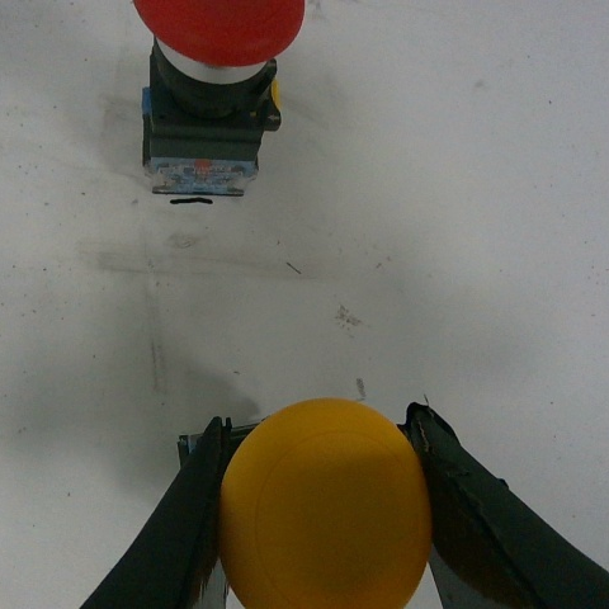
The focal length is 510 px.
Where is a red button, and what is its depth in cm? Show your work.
Pixel: (218, 32)
Edges: (154, 33), (296, 33)
Span in the image = 296 − 154 = 142 px
Real span ≈ 3.2 cm
Depth = focal length × real span ÷ span in the image = 510 × 3.2 ÷ 142 = 11.5 cm
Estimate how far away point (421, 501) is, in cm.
8.3
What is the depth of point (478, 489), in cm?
7.5
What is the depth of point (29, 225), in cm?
16.8
